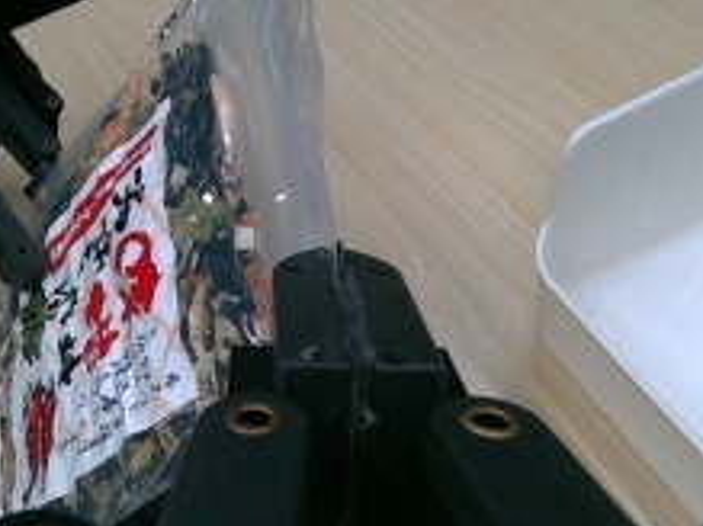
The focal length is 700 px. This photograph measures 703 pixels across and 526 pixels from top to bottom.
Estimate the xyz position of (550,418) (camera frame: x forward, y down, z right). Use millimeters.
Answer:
(276, 59, 74)

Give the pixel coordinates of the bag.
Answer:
(133, 267)

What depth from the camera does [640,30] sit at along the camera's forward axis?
412 mm

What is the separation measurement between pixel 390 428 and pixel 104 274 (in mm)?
151

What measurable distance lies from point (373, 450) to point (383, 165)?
29.2cm

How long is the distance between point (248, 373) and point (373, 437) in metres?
0.018

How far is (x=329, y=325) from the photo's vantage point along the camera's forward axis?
88 mm

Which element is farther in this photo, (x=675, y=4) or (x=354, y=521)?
(x=675, y=4)

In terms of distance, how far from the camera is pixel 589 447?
0.269m

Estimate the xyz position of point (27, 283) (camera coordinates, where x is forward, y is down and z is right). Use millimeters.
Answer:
(243, 8, -119)

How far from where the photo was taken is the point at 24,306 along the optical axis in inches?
9.77

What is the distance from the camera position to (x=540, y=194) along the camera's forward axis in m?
0.344

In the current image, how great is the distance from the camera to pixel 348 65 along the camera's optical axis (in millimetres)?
415

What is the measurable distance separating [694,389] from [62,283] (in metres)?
0.233

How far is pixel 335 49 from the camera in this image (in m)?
0.426

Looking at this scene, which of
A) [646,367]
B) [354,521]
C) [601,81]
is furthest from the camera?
[601,81]

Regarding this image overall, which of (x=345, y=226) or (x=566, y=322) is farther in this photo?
(x=345, y=226)

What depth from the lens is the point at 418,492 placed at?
3.18 inches
